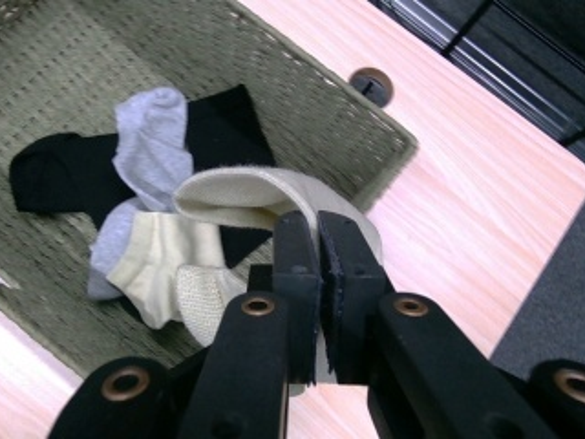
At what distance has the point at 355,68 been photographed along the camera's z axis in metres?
0.422

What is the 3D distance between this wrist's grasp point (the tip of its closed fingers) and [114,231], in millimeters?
263

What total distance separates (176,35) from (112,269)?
0.234 metres

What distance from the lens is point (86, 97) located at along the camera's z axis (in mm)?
376

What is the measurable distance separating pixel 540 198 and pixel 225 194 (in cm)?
38.0

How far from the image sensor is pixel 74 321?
0.297 m

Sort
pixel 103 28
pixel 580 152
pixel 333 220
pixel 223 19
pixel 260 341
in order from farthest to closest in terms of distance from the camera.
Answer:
pixel 580 152 → pixel 103 28 → pixel 223 19 → pixel 333 220 → pixel 260 341

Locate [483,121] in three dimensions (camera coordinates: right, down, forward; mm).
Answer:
(203, -104, 430)

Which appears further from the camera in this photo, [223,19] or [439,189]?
[439,189]

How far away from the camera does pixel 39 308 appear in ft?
0.867

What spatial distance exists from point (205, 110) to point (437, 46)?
3.539 ft

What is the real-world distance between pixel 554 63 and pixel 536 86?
0.365 feet

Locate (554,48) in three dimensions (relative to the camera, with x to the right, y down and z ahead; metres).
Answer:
(0.820, -0.536, 1.268)

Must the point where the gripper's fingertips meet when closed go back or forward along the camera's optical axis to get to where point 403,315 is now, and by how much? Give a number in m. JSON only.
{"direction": "back", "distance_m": 0.041}

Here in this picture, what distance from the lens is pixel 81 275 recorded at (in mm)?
346

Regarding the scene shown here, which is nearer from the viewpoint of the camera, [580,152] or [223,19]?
[223,19]

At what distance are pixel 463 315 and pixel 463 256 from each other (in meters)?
0.057

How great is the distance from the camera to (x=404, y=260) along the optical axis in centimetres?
39.0

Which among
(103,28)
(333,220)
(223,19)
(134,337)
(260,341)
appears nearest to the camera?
(260,341)

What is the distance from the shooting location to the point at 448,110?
1.402ft

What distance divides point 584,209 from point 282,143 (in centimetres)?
116.4

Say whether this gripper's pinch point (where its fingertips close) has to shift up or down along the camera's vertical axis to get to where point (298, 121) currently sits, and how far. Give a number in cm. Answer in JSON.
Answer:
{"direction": "up", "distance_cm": 9.7}

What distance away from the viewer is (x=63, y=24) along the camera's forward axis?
387 millimetres

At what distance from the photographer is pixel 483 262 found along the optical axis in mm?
400

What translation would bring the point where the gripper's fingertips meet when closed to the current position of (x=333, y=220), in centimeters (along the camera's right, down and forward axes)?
(0.7, -0.6, 0.2)

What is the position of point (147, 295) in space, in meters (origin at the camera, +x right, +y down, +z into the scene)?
(-0.120, 0.063, 0.323)

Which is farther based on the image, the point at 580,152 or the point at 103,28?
the point at 580,152
